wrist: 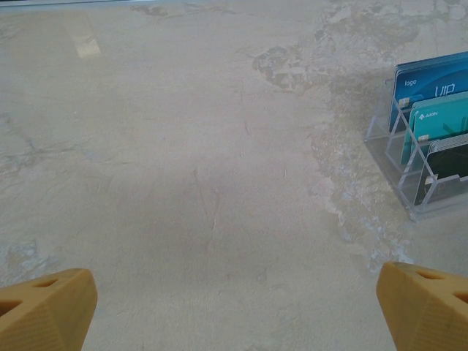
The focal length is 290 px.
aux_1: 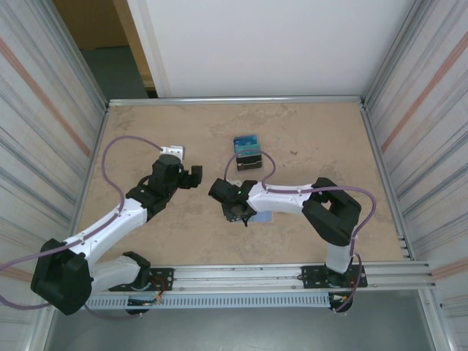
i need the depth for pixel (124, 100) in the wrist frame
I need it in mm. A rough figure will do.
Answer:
325 mm
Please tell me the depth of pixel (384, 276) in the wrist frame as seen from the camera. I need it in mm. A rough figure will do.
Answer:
89 mm
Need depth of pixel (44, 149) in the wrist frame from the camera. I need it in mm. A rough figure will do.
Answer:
290 mm
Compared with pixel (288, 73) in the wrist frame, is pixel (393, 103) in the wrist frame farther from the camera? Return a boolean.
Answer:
false
